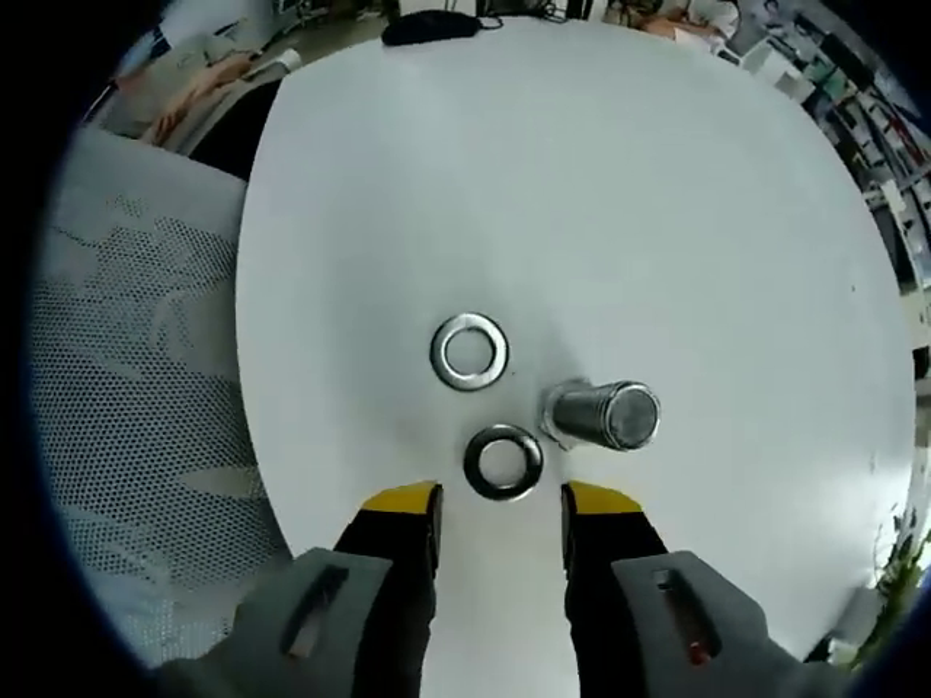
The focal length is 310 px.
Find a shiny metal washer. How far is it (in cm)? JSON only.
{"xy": [467, 320], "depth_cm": 14.7}
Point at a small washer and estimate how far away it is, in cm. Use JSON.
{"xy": [502, 432], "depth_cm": 13.7}
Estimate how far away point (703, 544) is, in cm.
12.7
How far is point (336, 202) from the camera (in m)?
0.16
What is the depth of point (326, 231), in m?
0.16
